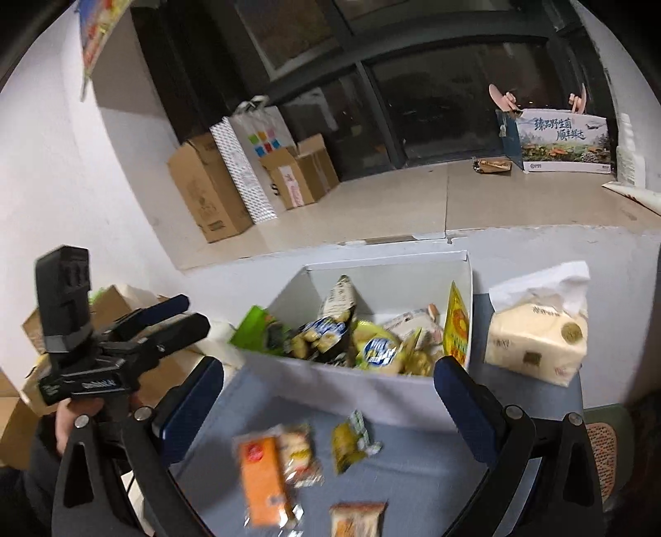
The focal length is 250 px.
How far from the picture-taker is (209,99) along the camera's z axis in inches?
34.88

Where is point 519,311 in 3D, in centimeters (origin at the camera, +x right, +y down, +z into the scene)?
(22.5, 3.0, 23.2)

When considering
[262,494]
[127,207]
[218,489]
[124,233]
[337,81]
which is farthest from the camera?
[124,233]

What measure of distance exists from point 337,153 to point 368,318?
72.1 centimetres

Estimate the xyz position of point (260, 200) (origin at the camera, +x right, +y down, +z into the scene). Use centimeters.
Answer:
(-21.8, -28.7, 81.0)

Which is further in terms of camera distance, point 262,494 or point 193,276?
point 193,276

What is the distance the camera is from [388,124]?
72.0 cm

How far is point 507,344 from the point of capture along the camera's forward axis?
0.769 feet

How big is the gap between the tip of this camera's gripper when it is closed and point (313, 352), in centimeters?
18.1

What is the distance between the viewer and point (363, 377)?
219 millimetres

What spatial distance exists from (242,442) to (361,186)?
754 millimetres

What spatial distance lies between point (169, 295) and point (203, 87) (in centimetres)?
105.4

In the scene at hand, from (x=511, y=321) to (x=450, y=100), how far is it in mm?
748

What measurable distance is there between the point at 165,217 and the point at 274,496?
0.949m

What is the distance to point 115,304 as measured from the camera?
2.144ft

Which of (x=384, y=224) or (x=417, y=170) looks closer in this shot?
(x=384, y=224)

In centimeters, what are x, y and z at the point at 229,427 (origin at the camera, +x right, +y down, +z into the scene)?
(-15.9, 23.5, 35.3)

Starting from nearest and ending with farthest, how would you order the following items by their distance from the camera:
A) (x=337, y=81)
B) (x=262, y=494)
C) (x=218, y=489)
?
(x=262, y=494)
(x=218, y=489)
(x=337, y=81)

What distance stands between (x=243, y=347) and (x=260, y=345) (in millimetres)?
26

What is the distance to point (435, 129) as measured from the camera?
675 mm

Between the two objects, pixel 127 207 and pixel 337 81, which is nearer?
pixel 337 81

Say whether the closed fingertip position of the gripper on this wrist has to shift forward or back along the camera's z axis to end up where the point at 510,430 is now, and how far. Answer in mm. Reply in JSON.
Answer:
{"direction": "back", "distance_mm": 75}

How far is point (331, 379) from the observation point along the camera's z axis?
0.250 metres

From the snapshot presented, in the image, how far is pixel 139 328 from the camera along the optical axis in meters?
0.194

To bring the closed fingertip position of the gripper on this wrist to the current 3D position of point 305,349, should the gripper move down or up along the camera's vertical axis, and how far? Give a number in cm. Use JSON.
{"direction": "down", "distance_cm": 4.2}

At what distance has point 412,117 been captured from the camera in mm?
684

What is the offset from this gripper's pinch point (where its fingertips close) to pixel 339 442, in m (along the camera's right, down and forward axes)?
(0.015, 0.142, 0.121)
